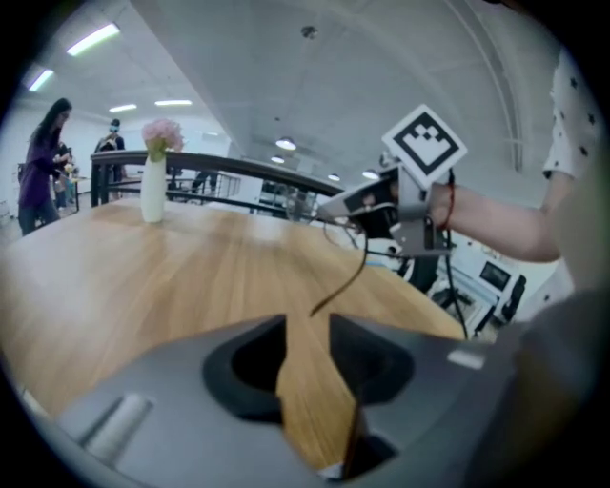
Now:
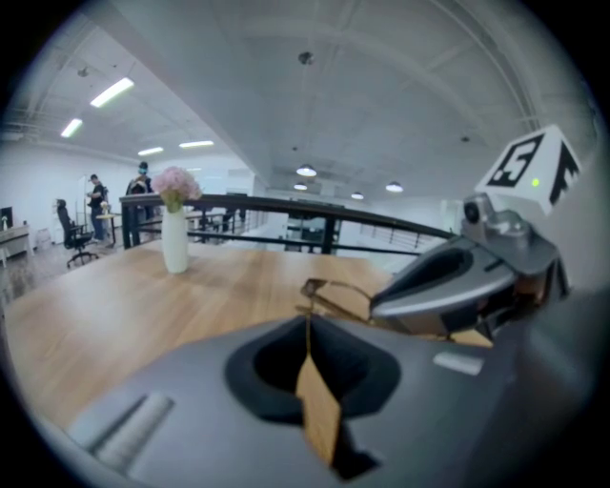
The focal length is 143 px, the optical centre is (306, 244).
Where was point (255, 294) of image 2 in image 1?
[228, 240]
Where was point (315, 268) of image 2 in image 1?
[283, 229]
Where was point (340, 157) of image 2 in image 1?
[323, 136]
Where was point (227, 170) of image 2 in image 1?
[202, 133]
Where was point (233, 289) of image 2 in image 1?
[207, 235]
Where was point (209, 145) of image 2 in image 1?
[187, 105]
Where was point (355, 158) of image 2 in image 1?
[338, 140]
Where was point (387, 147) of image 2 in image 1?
[371, 134]
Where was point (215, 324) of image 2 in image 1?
[192, 257]
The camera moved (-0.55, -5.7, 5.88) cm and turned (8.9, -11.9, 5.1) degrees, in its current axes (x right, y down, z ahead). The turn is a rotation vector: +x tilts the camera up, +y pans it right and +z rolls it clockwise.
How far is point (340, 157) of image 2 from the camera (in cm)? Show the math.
Same point in image 1: (323, 136)
Lens distortion: too large to triangulate
Depth by eye ~ 390.5 cm
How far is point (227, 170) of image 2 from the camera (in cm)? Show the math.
Same point in image 1: (202, 133)
Lens distortion: too large to triangulate
Depth by eye ~ 404.7 cm
